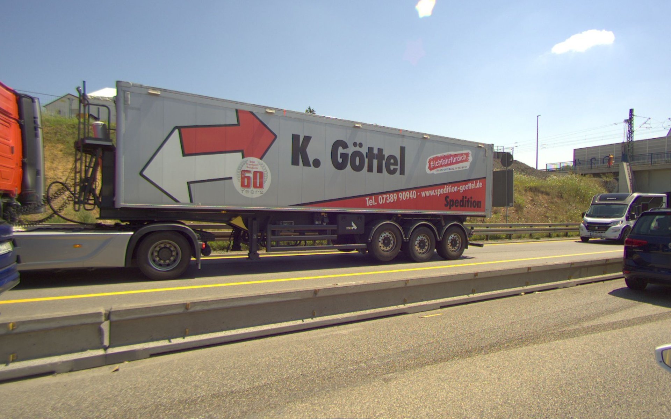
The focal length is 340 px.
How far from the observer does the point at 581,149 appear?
60.7 metres

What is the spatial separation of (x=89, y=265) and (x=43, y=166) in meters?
2.71

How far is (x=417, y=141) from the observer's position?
32.8ft

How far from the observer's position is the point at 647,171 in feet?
135

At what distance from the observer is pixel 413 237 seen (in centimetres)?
1013

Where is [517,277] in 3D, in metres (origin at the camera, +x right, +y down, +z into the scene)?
(3.44, 1.19, 6.57)

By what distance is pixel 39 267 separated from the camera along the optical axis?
406 centimetres

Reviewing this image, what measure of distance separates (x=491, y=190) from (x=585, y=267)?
166 inches

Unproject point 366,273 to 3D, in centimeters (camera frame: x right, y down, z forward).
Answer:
(67, 139, 810)

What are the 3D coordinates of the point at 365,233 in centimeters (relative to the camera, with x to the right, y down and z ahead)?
(89, 67, 1107)

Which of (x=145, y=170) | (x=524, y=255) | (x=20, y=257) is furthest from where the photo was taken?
(x=524, y=255)

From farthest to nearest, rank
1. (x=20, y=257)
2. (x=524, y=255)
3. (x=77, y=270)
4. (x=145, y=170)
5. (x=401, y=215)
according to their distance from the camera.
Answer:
(x=524, y=255) → (x=401, y=215) → (x=145, y=170) → (x=77, y=270) → (x=20, y=257)

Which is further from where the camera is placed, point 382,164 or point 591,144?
point 591,144

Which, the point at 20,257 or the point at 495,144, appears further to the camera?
the point at 495,144

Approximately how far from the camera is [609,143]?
56401 millimetres

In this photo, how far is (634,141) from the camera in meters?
52.9

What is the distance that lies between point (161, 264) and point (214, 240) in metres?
1.86

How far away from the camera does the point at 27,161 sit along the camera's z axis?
5.90 meters

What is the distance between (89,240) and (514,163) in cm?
5261

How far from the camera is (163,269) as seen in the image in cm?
731

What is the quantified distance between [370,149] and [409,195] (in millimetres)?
1816

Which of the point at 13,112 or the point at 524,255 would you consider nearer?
the point at 13,112

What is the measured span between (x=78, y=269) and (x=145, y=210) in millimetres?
2143
